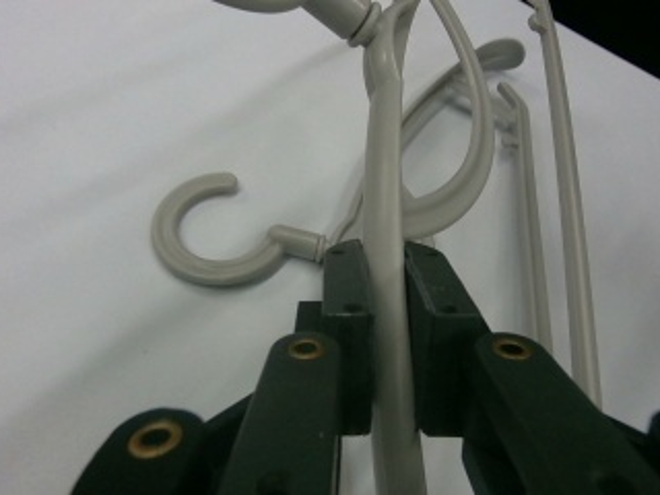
Which sits further from the lens, the grey bar at [388, 310] or pixel [161, 293]? Tell me briefly.
=> Probably pixel [161, 293].
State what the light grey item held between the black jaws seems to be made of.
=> It seems to be made of smooth plastic.
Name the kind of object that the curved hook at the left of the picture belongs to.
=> A clothes hanger
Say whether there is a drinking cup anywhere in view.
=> No, there isn't.
Looking at this photo, is pixel [293, 217] or pixel [650, 126] farther from where the picture was taken? Answer in a sentence.
=> Pixel [650, 126] is the more distant one.
